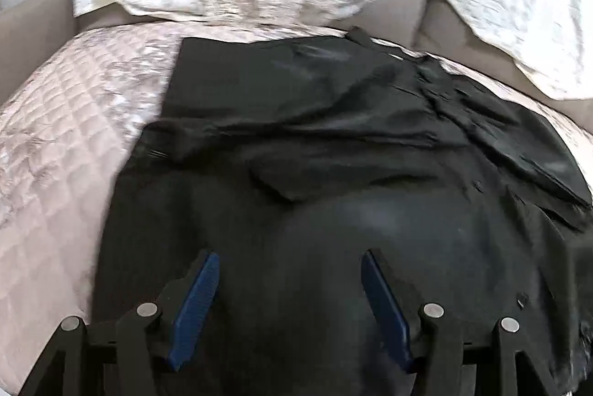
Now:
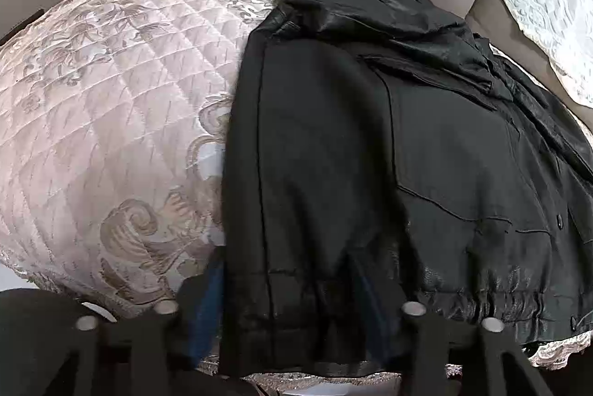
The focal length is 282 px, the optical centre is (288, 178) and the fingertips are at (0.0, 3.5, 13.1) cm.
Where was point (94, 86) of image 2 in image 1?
[4, 254]
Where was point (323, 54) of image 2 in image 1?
[184, 192]
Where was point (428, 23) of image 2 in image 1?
[335, 89]
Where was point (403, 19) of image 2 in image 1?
[301, 96]
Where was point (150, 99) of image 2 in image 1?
[39, 273]
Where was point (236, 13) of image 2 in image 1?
[119, 133]
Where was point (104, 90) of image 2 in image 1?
[11, 260]
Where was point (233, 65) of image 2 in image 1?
[101, 221]
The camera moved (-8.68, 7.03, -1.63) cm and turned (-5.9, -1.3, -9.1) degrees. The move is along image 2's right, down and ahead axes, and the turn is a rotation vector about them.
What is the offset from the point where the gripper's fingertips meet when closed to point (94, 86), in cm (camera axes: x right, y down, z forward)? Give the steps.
In image 1: (4, 254)
Lens distortion: too large to triangulate
Depth by eye ≈ 14.5 cm
Right of the camera ≈ -12.7 cm
Down from the camera ≈ -6.0 cm
Offset = (right, down, depth) − fingertips = (-12.7, -6.0, 14.5) − (0.0, 3.5, 13.1) = (-12.7, -9.5, 1.4) cm
Between the fingers? no
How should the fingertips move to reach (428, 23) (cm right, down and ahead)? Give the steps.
In image 1: (335, 89)
Lens distortion: too large to triangulate
Depth by eye ≈ 23.7 cm
Right of the camera ≈ 14.7 cm
Down from the camera ≈ -16.3 cm
Offset = (right, down, depth) − fingertips = (14.7, -16.3, 23.7) − (0.0, 3.5, 13.1) = (14.7, -19.8, 10.6) cm
Between the fingers? no
